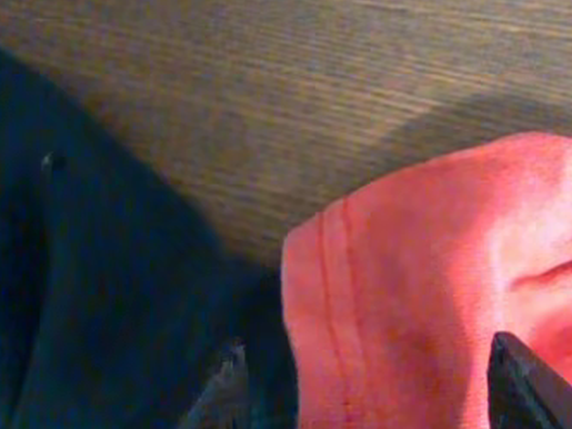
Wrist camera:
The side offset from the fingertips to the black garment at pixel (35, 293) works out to 6.5 centimetres to the left.
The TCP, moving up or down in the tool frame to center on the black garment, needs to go 0.1 centimetres up.
